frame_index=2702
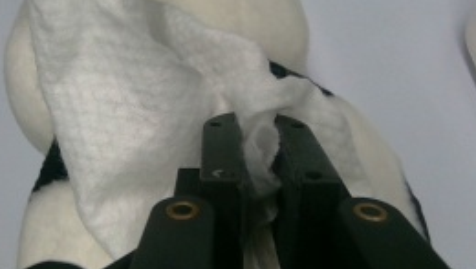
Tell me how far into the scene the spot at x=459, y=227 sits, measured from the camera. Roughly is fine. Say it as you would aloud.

two hundred thirty-seven millimetres

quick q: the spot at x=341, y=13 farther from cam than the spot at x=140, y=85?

yes

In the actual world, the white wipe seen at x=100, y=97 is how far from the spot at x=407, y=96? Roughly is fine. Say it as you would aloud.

two hundred seventeen millimetres

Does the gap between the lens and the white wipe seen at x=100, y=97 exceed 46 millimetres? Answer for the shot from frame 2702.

yes

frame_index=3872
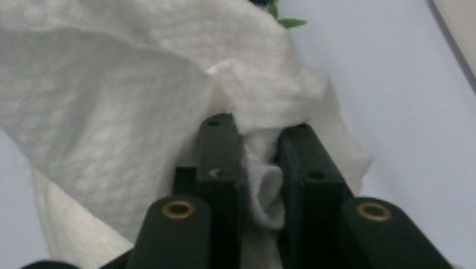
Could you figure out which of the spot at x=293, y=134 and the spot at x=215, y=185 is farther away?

the spot at x=293, y=134

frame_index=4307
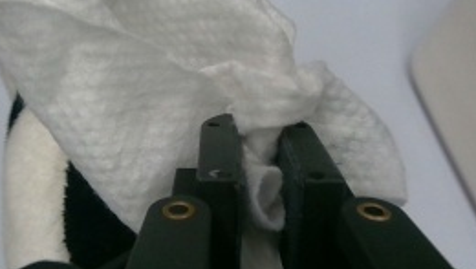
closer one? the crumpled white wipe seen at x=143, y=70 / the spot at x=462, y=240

the crumpled white wipe seen at x=143, y=70

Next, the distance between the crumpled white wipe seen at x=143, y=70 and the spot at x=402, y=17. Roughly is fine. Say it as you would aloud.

two hundred ninety-nine millimetres

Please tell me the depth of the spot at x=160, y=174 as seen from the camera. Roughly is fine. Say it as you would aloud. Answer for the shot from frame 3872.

ninety-two millimetres

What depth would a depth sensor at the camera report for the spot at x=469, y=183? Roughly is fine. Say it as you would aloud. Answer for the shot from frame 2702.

two hundred forty-seven millimetres

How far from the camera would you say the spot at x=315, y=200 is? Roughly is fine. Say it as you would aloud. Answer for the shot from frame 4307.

seventy-five millimetres

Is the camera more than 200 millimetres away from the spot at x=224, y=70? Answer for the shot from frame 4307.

no

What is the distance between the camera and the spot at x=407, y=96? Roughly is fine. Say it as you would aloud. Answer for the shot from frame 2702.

two hundred sixty-three millimetres

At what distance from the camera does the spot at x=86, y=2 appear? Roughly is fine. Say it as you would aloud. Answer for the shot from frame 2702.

one hundred five millimetres

